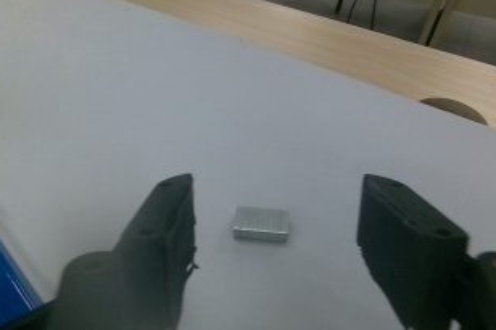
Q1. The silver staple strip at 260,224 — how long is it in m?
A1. approximately 0.024 m

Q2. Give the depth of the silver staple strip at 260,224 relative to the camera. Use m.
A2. approximately 0.155 m

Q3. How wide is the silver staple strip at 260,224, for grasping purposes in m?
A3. approximately 0.014 m

